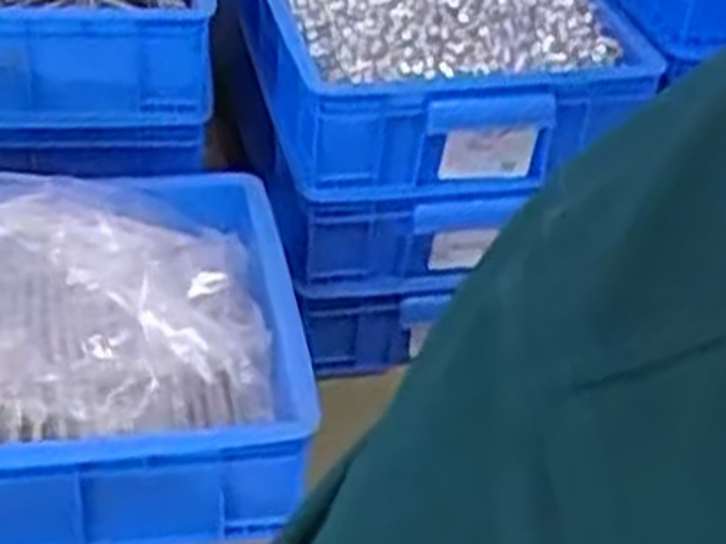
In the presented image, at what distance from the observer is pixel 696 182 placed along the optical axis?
213 millimetres

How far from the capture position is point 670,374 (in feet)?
0.670

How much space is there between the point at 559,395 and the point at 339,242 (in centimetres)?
90.0

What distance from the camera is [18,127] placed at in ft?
3.455

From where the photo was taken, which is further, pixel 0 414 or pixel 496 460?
pixel 0 414

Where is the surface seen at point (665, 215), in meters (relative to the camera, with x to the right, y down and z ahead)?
(0.049, -0.009, 0.214)

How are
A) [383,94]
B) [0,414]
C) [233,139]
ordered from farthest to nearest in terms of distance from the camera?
[233,139]
[383,94]
[0,414]

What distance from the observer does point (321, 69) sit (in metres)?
1.086

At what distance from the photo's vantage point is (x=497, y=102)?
1.076 meters

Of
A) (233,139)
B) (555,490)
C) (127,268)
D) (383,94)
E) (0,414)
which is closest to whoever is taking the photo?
(555,490)

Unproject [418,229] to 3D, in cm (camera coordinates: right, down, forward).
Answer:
(4.8, -3.7, 111.9)

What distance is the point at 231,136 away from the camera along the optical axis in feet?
3.919

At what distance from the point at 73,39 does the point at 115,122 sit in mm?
82

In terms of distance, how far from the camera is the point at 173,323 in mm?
850

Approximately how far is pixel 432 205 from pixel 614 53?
7.83 inches

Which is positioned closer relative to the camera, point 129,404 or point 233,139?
point 129,404

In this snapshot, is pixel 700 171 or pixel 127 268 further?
pixel 127 268

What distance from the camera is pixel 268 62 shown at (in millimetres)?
1231

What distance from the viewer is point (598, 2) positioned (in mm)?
1160

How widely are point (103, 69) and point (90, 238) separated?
8.78 inches

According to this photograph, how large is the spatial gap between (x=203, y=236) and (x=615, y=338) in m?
0.808

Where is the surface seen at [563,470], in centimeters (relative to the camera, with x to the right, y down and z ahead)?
(3.2, 3.2, 21.1)

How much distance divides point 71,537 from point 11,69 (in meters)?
0.406
